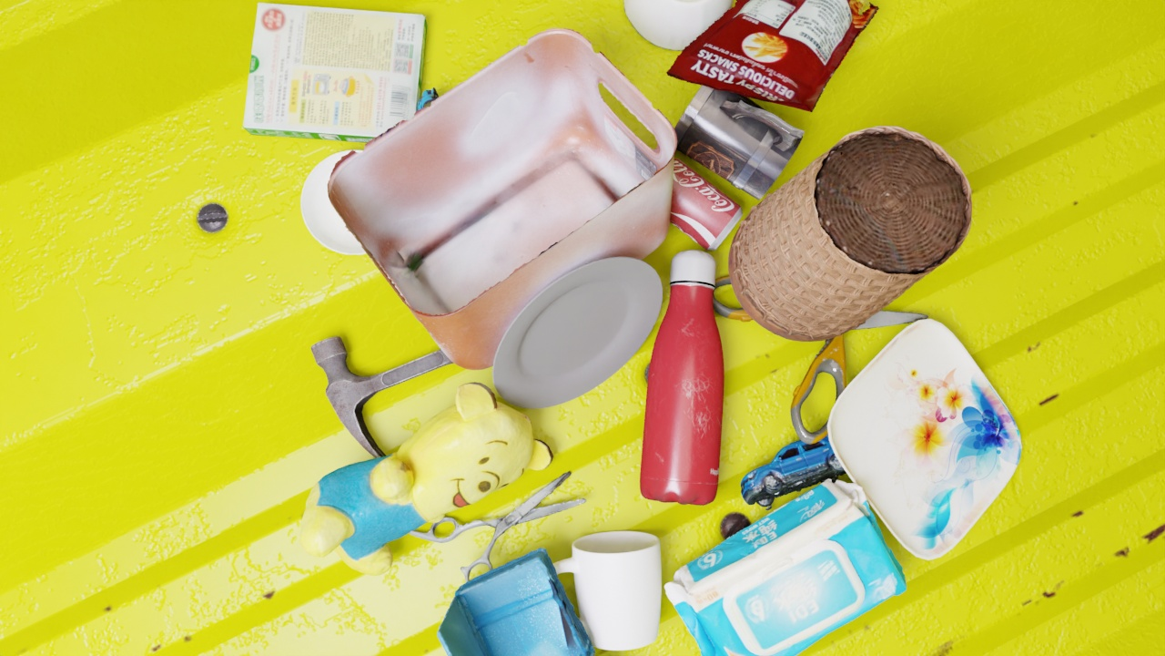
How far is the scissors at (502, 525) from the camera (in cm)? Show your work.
Edge pixels: (421, 539), (571, 472)
Actual size parallel to the image plane ≈ 15.6 cm
Size in the image = √((571 − 421)² + (539 − 472)²) = 164 px
Focal length ≈ 840 px
Depth = focal length × actual size ÷ size in the image = 840 × 15.6 ÷ 164 = 79.9 cm
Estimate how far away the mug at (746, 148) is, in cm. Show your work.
Edge pixels: (685, 109), (784, 167)
Actual size parallel to the image plane ≈ 11.0 cm
Size in the image = √((784 − 685)² + (167 − 109)²) = 115 px
Depth = focal length × actual size ÷ size in the image = 840 × 11.0 ÷ 115 = 80.3 cm
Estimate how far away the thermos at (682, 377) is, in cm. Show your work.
Edge pixels: (693, 250), (677, 502)
Actual size parallel to the image plane ≈ 24.0 cm
Size in the image = √((693 − 677)² + (502 − 250)²) = 253 px
Depth = focal length × actual size ÷ size in the image = 840 × 24.0 ÷ 253 = 79.7 cm
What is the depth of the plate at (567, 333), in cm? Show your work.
Edge pixels: (501, 398), (653, 268)
Actual size parallel to the image plane ≈ 18.0 cm
Size in the image = √((653 − 501)² + (398 − 268)²) = 200 px
Depth = focal length × actual size ÷ size in the image = 840 × 18.0 ÷ 200 = 75.6 cm
